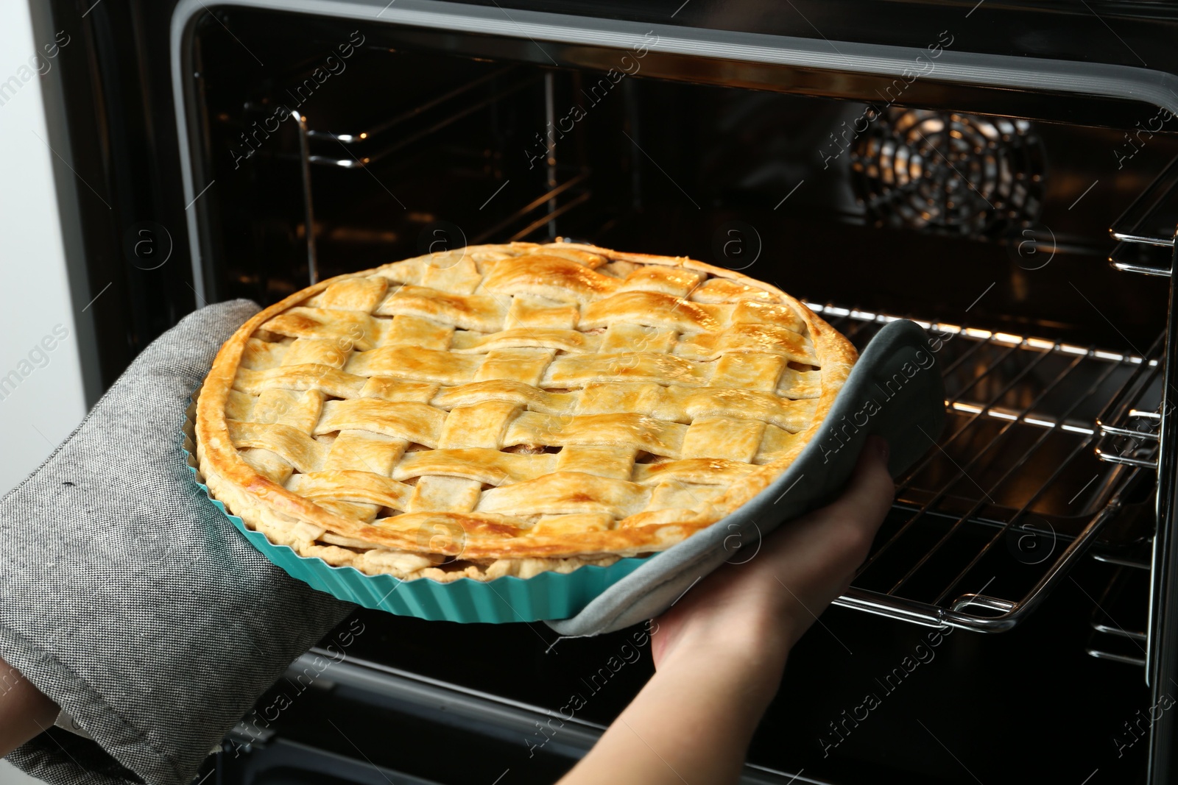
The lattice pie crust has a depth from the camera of 70 centimetres.
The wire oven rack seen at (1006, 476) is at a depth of 85 centimetres.
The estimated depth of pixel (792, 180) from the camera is 104 centimetres.
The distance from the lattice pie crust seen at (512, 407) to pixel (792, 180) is 41 centimetres.
